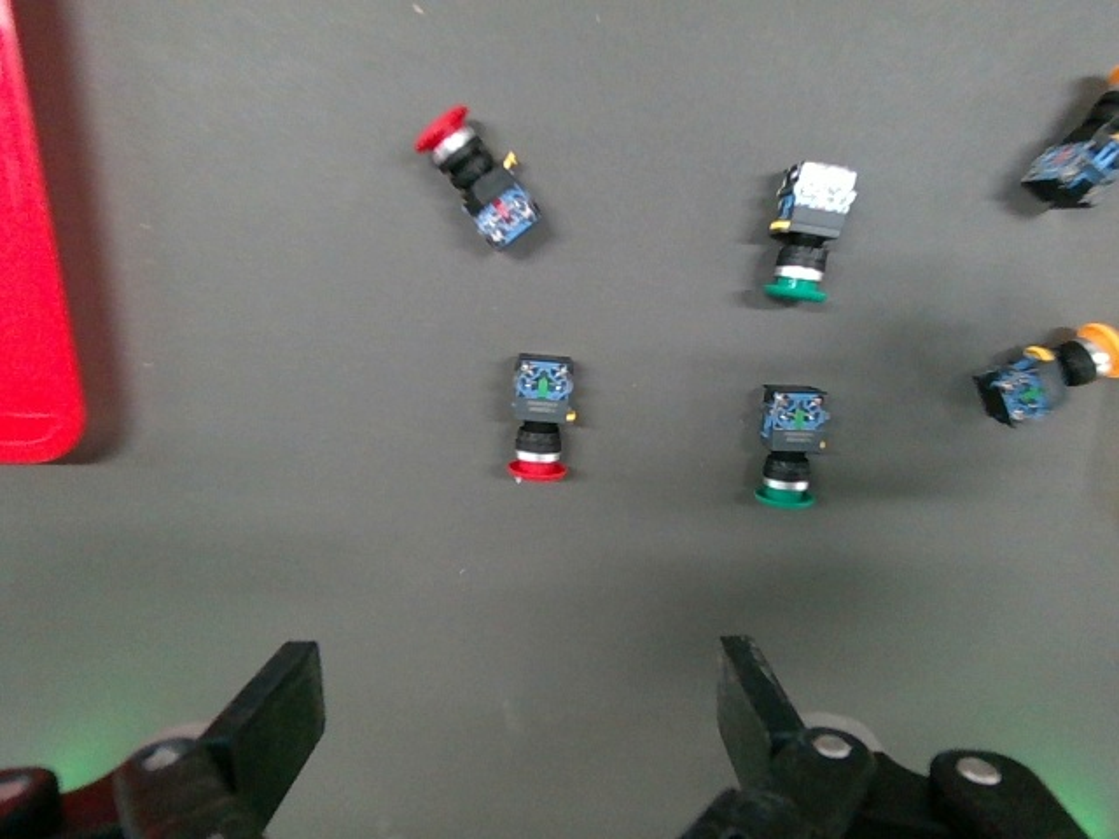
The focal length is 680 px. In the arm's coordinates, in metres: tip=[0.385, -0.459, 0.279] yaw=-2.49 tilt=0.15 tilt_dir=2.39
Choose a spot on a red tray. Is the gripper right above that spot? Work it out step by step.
Red tray: pixel (41, 388)
Where the gripper would land: (537, 425)
Gap right in the image ≈ -0.320 m
Gap up in the image ≈ 0.028 m
Image right, in the arm's axes = (cos(yaw), sin(yaw)) = (cos(-2.49), sin(-2.49)) = (-0.795, -0.606)
Image up, in the arm's axes = (-sin(yaw), cos(yaw)) = (0.606, -0.795)
Move = gap right · image right + gap up · image up = -0.320 · (-0.795, -0.606) + 0.028 · (0.606, -0.795) = (0.271, 0.172) m
New position = tip + move = (0.385, -0.459) + (0.271, 0.172) = (0.656, -0.287) m
Distance to move = √(0.271² + 0.172²) = 0.321 m
Lined up (within 0.02 m)? 0.321 ≥ 0.02, so no
